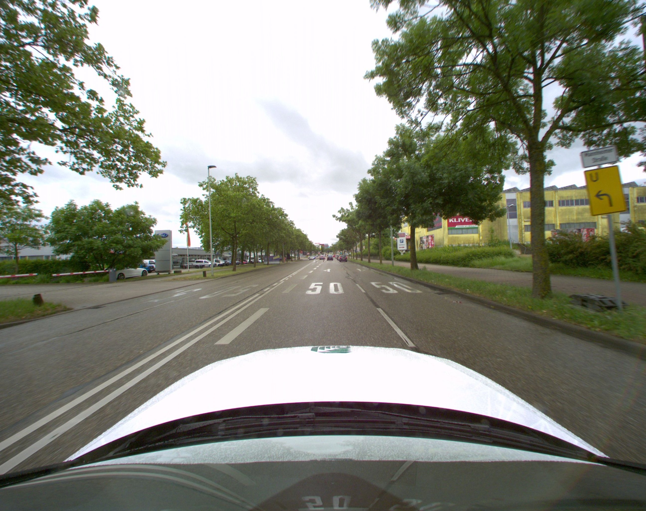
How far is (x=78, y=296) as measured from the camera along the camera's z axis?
11989mm

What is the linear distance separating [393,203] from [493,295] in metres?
8.95

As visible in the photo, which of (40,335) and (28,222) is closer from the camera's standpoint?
(40,335)

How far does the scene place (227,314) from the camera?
6463 mm

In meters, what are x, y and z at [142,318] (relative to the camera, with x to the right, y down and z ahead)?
(-5.12, 1.76, 6.71)

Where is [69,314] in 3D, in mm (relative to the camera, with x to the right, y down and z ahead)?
(-8970, 2065, 8396)

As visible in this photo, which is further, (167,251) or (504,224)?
(504,224)

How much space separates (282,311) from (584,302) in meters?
6.95

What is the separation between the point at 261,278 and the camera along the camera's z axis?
1838 centimetres

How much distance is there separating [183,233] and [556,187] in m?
64.9

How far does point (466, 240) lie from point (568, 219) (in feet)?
63.6

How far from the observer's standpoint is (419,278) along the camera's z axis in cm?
1341

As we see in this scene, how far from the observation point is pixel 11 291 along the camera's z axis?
14.5 meters

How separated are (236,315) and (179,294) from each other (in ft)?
25.4

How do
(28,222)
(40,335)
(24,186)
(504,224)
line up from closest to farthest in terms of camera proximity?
1. (40,335)
2. (24,186)
3. (28,222)
4. (504,224)

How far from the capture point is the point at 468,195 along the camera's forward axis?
12.7 meters

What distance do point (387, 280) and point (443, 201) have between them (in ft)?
20.8

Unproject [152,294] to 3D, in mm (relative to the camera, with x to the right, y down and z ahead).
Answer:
(-9466, 2140, 13097)

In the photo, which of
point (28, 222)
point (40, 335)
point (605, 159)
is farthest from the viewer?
point (28, 222)

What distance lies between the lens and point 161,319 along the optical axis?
6.29 metres

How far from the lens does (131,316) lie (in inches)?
282

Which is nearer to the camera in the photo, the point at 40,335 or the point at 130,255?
the point at 40,335

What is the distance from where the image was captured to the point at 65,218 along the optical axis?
18744 millimetres
